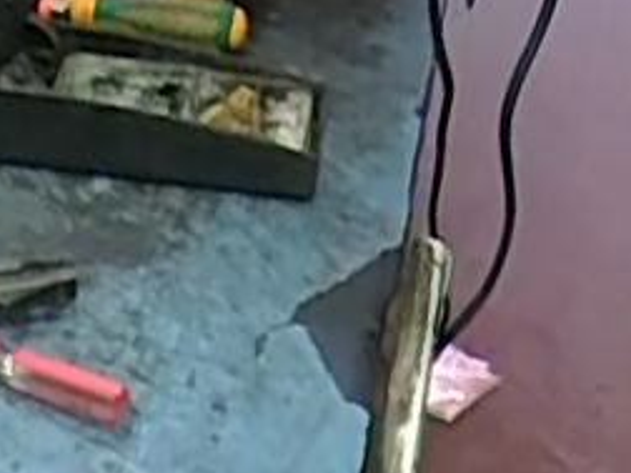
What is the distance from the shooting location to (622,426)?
181.1cm

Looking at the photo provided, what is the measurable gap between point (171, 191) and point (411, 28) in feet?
0.794

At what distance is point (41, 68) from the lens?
63.9 cm

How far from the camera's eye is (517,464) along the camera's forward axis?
1.706 meters

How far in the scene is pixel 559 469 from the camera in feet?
5.629

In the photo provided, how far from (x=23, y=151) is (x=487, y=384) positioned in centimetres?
135.6

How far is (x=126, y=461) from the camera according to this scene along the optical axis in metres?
0.469

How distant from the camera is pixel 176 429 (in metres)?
0.488

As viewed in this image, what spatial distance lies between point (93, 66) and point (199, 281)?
14.6 cm

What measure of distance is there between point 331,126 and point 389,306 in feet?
0.396

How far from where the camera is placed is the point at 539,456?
1739 millimetres

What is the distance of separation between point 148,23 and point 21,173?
13.9cm

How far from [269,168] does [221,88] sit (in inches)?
2.48

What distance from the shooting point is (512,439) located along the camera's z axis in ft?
5.794

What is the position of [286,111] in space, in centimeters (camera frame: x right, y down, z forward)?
(-1.3, -5.7, 65.5)

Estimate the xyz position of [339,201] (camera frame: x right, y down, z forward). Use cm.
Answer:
(1.0, -1.5, 62.0)

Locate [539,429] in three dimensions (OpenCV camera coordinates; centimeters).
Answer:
(27.5, 23.9, 179.8)

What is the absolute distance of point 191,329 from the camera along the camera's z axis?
1.744 feet
